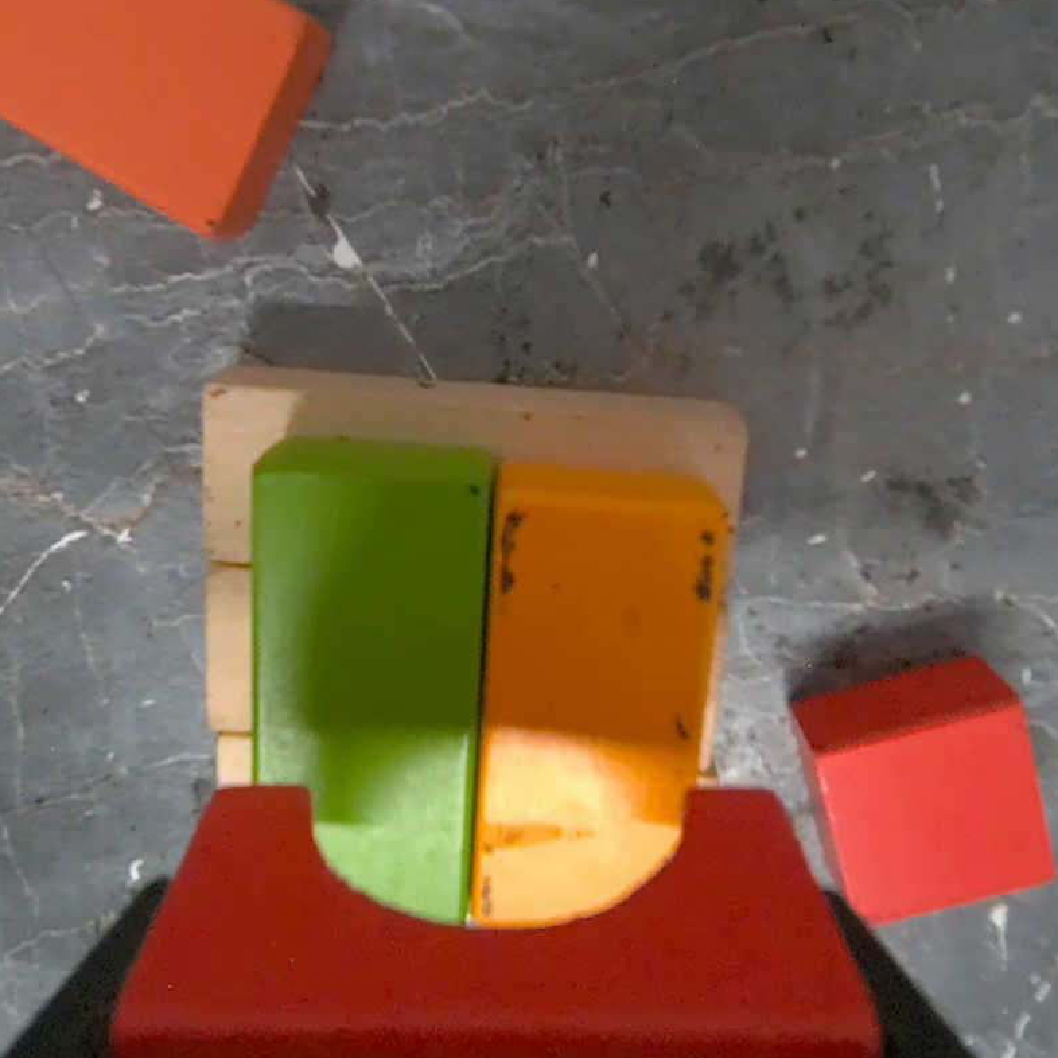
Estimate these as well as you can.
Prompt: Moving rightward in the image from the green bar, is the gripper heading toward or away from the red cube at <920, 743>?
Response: toward

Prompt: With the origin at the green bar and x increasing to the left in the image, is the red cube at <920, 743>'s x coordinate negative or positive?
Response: negative

